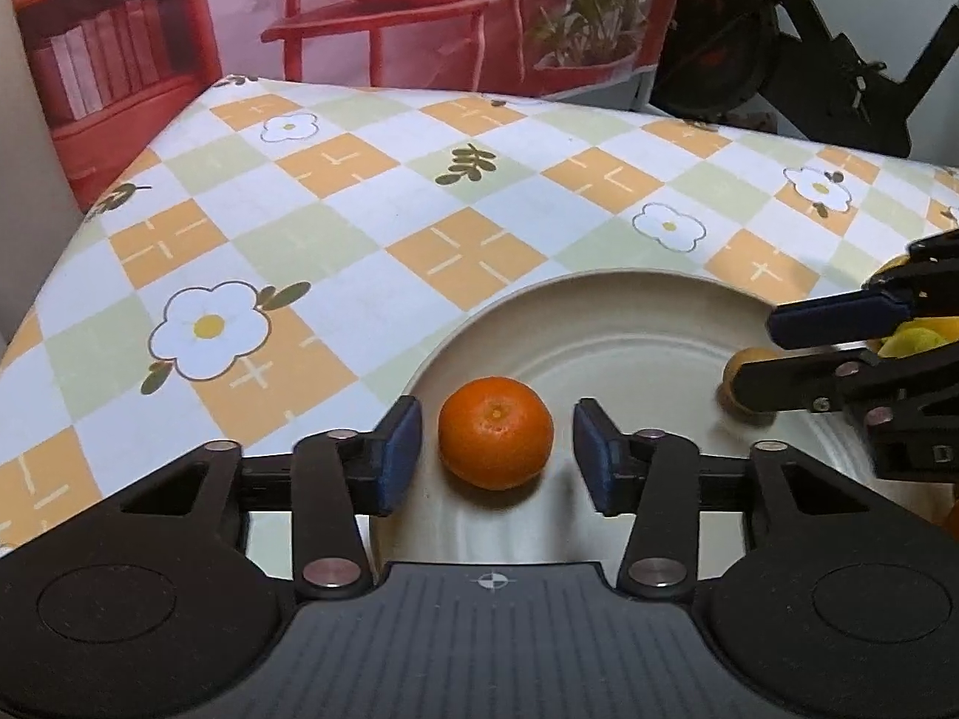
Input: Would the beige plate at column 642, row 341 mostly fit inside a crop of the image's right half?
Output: Yes.
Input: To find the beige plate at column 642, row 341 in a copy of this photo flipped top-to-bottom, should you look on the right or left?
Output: Right.
